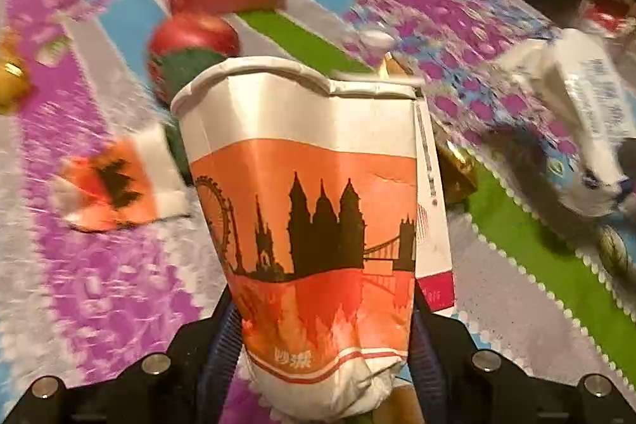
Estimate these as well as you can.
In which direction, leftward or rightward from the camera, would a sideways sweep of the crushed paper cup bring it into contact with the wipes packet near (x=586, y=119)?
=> rightward
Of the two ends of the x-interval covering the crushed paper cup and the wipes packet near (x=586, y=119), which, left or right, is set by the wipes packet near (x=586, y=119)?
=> right
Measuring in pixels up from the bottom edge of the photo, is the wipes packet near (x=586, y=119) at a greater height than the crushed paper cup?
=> yes
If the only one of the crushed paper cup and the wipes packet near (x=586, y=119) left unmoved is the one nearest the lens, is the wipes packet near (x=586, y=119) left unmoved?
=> no
